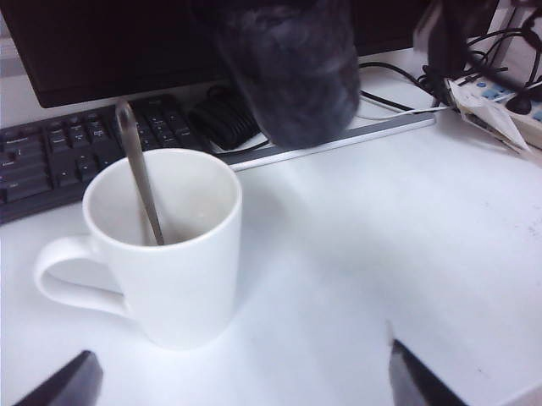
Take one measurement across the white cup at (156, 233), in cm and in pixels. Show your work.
Actual size ≈ 12.0 cm
Opposite edges: (122, 315), (192, 151)
Apparent size = sqrt((192 - 122)^2 + (315 - 151)^2) = 178 px
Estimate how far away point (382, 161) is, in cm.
45.2
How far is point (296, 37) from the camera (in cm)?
16.9
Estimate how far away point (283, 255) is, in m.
0.344
